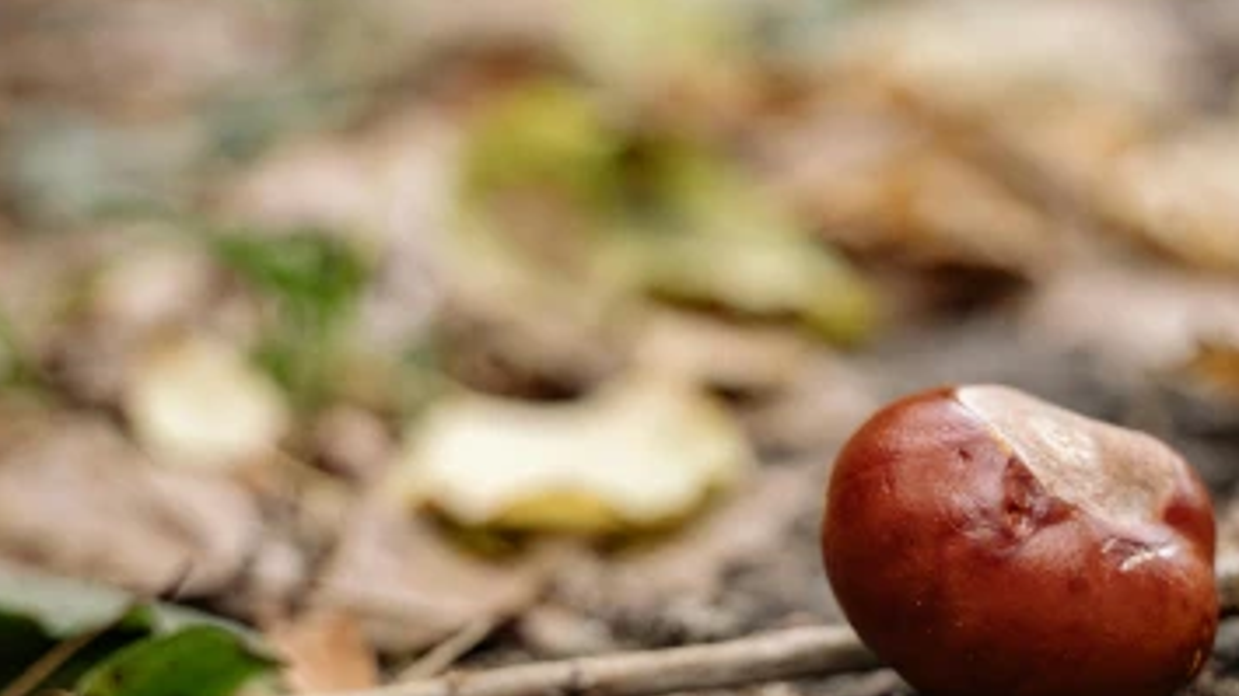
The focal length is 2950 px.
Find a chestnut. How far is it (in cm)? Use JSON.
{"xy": [1020, 554], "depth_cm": 21.9}
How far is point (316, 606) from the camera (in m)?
0.264
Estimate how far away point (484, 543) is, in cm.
27.8
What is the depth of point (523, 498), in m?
0.276
